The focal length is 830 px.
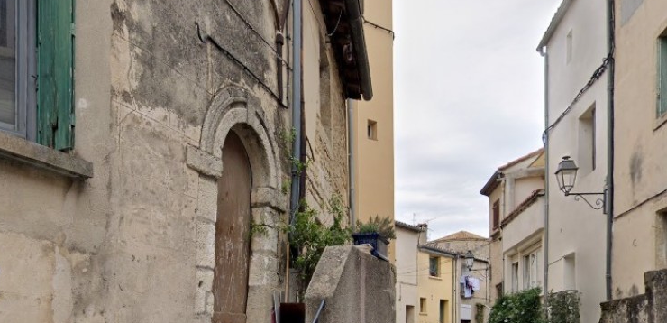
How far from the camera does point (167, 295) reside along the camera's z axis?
17.5 feet

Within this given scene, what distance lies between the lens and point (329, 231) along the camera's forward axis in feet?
25.4

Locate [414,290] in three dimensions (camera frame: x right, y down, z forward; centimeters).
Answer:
(390, 620, 3982)

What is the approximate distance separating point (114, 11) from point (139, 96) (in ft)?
1.77

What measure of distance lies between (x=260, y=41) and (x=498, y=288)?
2127cm

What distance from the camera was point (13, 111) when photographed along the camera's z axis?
4.36 meters

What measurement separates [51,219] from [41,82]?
2.45 feet

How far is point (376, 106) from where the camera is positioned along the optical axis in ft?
66.9

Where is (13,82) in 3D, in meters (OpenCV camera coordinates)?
(-1.68, -0.41, 4.36)

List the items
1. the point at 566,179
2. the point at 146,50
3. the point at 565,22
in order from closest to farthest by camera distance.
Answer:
1. the point at 146,50
2. the point at 566,179
3. the point at 565,22

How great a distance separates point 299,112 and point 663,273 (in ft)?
13.5

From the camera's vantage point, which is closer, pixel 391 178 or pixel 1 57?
pixel 1 57

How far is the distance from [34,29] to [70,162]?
2.49ft

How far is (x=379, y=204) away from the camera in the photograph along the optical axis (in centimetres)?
1952

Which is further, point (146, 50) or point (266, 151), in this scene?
point (266, 151)

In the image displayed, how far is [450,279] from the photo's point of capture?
45417 millimetres

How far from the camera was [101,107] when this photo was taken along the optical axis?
4795 mm

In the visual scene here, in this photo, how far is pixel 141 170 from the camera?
16.9 ft

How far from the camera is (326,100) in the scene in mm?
11707

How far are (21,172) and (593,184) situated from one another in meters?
12.4

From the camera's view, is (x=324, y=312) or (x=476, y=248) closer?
(x=324, y=312)

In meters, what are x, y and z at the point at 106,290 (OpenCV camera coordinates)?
(-1.30, 0.74, 4.74)

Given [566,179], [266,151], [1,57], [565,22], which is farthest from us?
[565,22]
